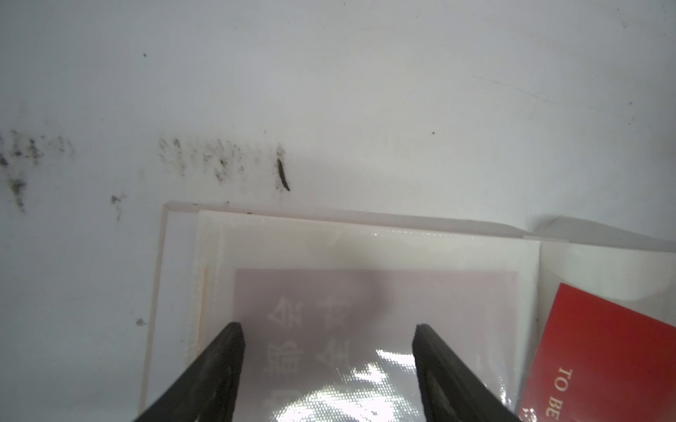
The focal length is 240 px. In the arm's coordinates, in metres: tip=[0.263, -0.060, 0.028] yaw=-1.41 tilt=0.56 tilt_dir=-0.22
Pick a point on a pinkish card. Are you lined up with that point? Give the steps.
Pinkish card: pixel (373, 310)
Where the gripper would land: (327, 322)
Error right in the image ≈ 0.023 m
Error up in the image ≈ 0.003 m
Image right, in the arm's axes = (cos(yaw), sin(yaw)) = (cos(-1.41), sin(-1.41)) = (0.160, -0.987)
Image up, in the arm's axes = (-sin(yaw), cos(yaw)) = (0.987, 0.160)
Move = error right · image right + error up · image up = 0.023 · (0.160, -0.987) + 0.003 · (0.987, 0.160) = (0.007, -0.022) m
Target = tip + move = (0.263, -0.060) + (0.007, -0.022) = (0.270, -0.082) m
Distance to move = √(0.007² + (-0.022)²) = 0.023 m
Lined up (within 0.02 m)? 0.023 ≥ 0.02, so no
